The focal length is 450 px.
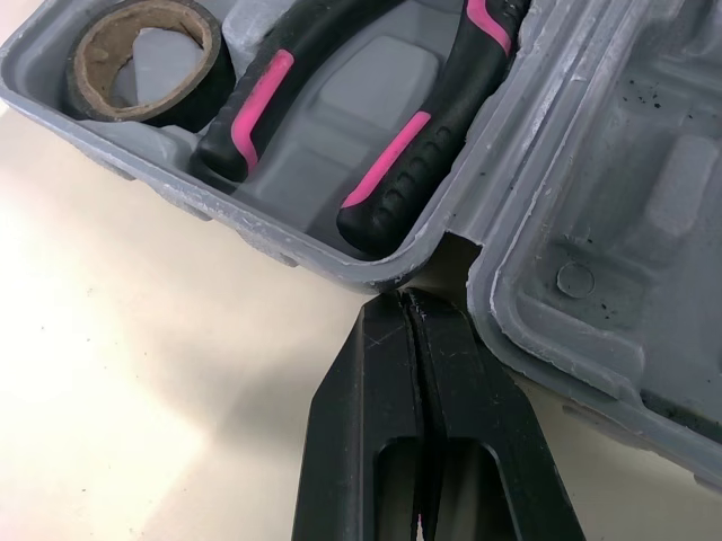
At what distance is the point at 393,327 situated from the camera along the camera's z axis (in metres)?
0.076

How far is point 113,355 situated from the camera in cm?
10.4

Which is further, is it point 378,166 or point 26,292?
point 26,292

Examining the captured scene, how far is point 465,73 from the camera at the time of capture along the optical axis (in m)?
0.094

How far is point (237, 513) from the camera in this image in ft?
0.294

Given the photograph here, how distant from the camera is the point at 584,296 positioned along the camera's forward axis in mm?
90

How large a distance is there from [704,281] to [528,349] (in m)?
0.048

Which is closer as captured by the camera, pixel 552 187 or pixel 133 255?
pixel 552 187

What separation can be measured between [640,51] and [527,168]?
5.6 cm

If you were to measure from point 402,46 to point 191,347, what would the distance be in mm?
91

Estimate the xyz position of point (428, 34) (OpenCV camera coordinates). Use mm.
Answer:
(18, -60, 113)

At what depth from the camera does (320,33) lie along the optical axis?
10.4 centimetres

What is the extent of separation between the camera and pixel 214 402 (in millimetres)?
98

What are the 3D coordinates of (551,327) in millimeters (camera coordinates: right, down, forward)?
(33, 11, 74)

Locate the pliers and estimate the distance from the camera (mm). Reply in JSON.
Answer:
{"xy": [395, 168], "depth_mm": 86}

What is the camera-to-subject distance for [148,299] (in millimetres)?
106

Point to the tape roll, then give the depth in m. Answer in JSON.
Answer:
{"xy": [209, 79], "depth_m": 0.107}

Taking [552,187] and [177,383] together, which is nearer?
[552,187]

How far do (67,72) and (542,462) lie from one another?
0.442 ft
